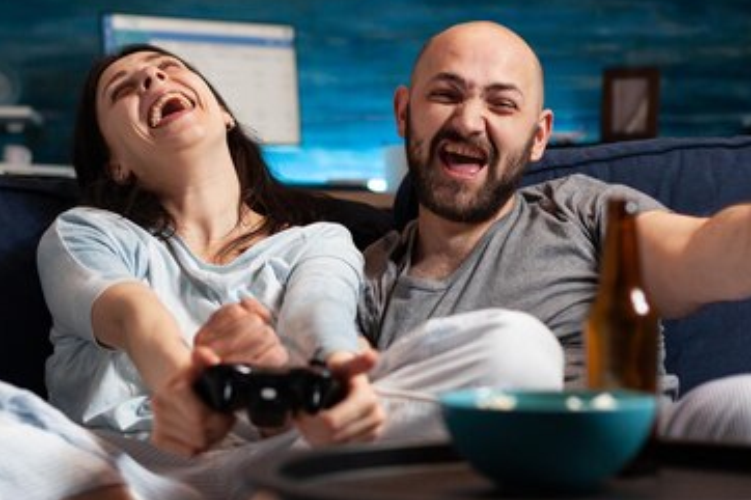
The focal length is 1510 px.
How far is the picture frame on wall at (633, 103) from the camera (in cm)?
468.8
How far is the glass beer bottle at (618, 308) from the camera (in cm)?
125.8
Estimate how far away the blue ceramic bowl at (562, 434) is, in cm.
104.9
